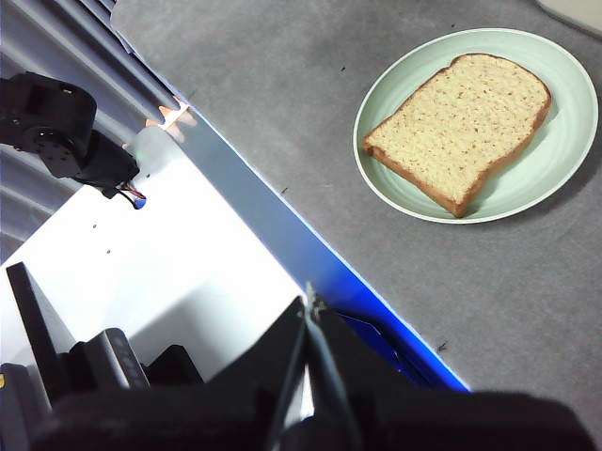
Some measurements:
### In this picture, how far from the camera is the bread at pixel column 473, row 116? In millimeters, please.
around 369 millimeters

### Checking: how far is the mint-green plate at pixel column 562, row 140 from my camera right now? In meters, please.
around 0.350 meters

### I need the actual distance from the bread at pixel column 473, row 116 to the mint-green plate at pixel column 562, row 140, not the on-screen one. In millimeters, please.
around 73 millimeters

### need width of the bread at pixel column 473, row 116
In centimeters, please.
around 14.0 centimeters

